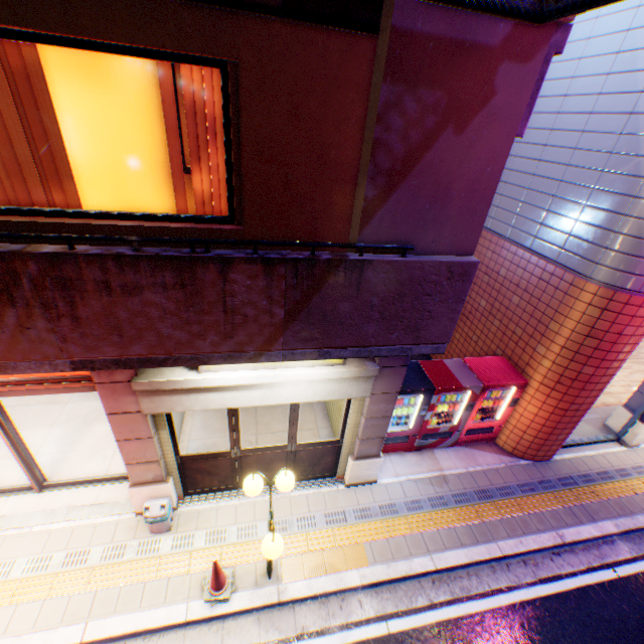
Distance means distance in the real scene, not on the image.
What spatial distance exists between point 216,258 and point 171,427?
368 cm

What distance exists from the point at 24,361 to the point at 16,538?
4795 millimetres

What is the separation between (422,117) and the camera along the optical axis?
261 centimetres

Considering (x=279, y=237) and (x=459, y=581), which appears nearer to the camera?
(x=279, y=237)

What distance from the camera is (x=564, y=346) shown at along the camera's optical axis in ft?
20.9

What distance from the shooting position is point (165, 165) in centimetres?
402

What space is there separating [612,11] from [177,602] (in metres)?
11.8

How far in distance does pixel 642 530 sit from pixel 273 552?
8.05 m

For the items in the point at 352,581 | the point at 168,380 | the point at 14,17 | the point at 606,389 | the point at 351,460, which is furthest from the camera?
the point at 606,389

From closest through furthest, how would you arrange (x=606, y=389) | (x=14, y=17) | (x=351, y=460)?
(x=14, y=17) < (x=351, y=460) < (x=606, y=389)

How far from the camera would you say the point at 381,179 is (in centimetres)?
281

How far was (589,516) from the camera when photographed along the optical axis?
6.76 m

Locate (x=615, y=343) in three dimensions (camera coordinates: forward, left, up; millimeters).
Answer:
(5953, -5423, -400)

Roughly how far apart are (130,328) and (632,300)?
24.7 feet

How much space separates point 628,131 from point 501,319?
4.04 metres

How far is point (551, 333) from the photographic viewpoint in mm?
6516

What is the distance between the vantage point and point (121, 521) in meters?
5.82

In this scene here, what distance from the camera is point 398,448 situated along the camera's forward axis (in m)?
7.49

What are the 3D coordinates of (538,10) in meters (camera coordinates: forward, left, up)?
(2.18, -1.47, 2.11)

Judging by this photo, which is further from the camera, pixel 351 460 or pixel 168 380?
pixel 351 460

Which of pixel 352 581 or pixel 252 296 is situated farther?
pixel 352 581

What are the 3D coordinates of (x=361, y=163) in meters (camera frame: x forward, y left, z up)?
(2.90, -0.36, 1.43)

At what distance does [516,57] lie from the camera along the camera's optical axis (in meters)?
2.51
